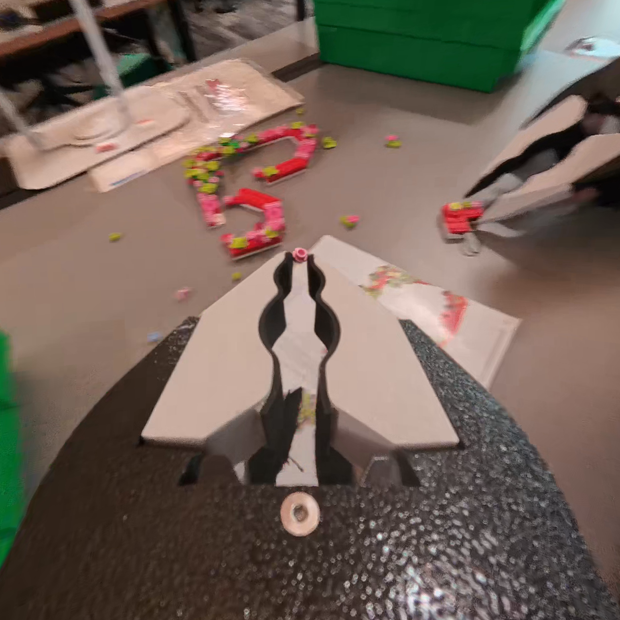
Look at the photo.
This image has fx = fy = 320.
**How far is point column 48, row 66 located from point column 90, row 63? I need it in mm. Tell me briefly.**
Best guess: 1399 mm.

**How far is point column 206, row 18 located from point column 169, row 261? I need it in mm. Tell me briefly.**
Best guess: 3865 mm.

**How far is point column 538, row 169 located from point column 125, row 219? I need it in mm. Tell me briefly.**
Best guess: 410 mm.

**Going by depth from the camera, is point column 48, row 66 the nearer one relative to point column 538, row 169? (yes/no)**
No.

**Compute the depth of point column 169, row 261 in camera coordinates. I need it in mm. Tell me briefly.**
About 302 mm.

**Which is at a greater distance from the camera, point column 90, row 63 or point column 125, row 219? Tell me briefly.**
Point column 90, row 63 lies farther out.

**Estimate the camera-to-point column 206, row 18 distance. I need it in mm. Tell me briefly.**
It's about 2871 mm away.

